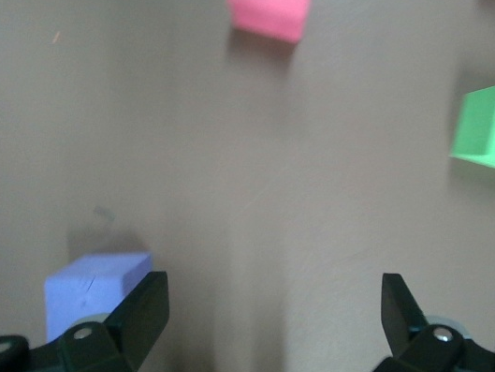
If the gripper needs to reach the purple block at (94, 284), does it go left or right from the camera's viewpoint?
left
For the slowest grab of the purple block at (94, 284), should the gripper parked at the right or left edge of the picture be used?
right
